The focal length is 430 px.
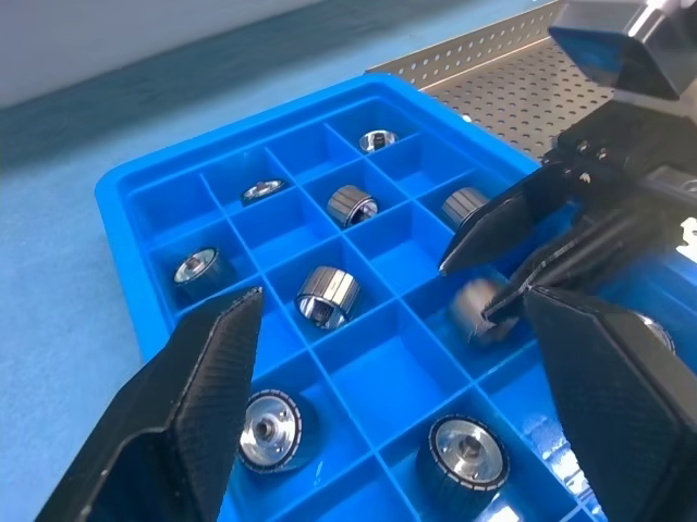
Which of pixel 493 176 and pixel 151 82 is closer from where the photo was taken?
pixel 493 176

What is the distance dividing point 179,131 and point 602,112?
363 mm

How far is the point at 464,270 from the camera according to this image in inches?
8.12

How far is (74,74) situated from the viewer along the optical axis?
48.2 centimetres

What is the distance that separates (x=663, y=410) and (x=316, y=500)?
5.56 inches

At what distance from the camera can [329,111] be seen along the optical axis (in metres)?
0.327

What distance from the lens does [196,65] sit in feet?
1.651

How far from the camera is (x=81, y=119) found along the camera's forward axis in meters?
0.447

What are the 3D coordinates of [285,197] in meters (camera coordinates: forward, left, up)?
(0.281, 0.042, 0.043)

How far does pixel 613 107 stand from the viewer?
189mm

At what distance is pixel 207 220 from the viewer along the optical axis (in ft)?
0.990

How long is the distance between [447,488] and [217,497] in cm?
12.2

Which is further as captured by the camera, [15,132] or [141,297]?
[15,132]

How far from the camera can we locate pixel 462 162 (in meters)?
0.285

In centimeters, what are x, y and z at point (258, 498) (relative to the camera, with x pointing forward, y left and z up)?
(18.1, 3.9, -10.2)

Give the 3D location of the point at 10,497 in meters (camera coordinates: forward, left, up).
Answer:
(0.202, 0.164, -0.114)

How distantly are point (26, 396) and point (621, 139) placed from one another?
32.8cm

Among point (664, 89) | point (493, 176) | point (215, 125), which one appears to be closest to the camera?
point (664, 89)

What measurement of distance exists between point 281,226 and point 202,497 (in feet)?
0.761

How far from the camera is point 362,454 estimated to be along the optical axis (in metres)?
0.187

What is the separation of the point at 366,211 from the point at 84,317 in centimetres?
19.5

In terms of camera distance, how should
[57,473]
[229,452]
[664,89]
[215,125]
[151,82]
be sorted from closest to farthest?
[229,452]
[664,89]
[57,473]
[215,125]
[151,82]

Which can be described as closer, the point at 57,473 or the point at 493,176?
the point at 57,473
